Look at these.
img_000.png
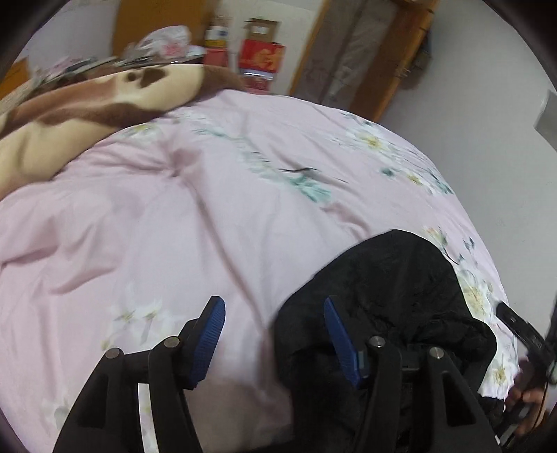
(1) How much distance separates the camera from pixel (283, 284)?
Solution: 21.6 cm
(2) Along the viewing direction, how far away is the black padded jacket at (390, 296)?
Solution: 19.1 cm
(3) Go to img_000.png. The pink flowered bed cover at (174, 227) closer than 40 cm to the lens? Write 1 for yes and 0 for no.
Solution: 1
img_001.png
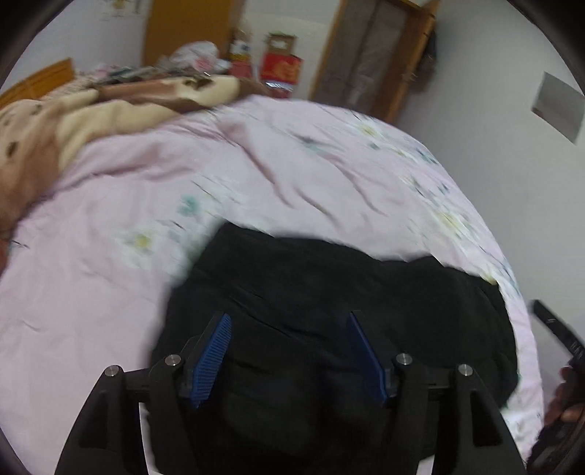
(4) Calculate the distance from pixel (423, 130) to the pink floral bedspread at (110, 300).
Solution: 238.1 cm
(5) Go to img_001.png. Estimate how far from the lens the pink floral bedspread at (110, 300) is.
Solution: 23.3 cm
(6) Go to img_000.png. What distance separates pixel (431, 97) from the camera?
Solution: 113.2 cm
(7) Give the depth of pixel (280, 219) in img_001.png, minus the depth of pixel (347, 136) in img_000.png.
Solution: -17.6 cm
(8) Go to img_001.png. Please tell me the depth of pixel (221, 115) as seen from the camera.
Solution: 54.8 cm
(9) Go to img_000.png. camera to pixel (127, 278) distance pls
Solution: 17.6 cm
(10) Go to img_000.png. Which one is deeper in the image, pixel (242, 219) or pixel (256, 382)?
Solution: pixel (242, 219)
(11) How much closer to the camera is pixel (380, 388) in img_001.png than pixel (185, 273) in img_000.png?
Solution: 14.8 cm
